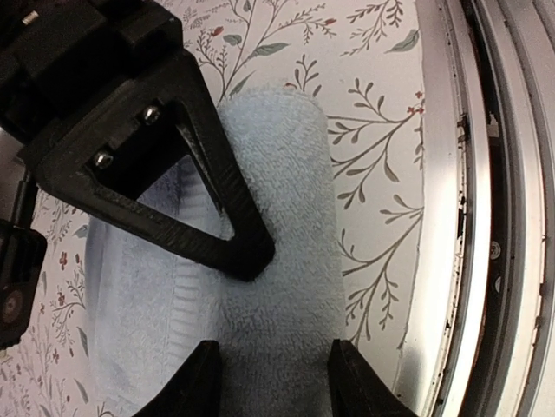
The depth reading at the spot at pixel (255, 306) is 10.0 centimeters.
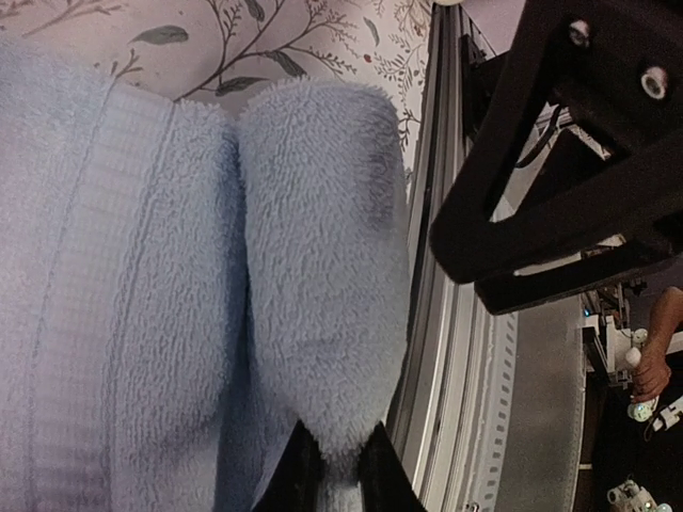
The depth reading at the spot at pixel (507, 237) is 6.9 centimeters.
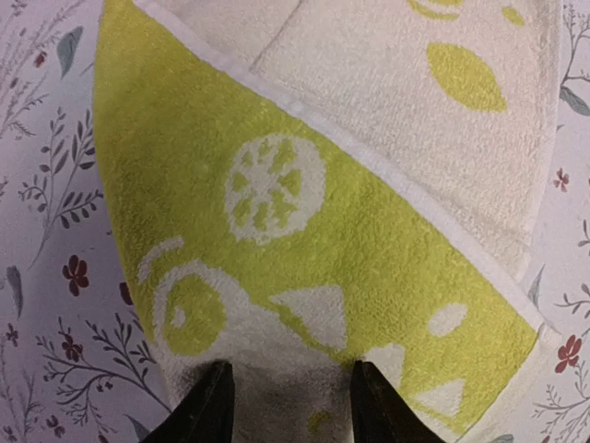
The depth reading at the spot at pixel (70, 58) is 12.4 centimeters.
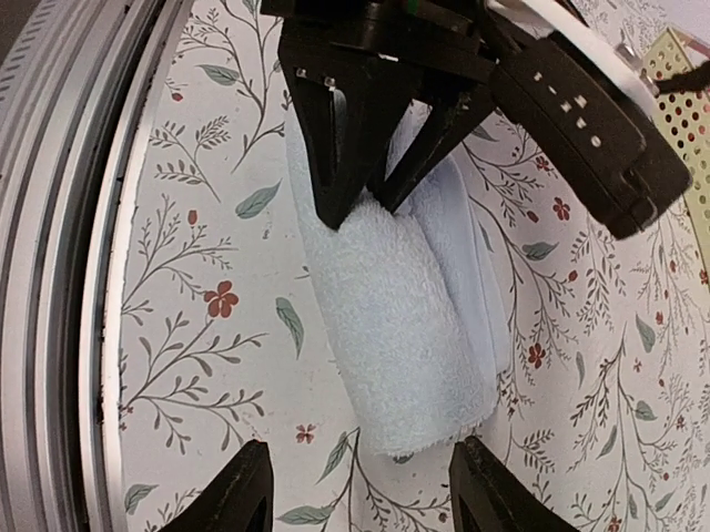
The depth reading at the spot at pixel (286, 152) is 20.7 centimeters.
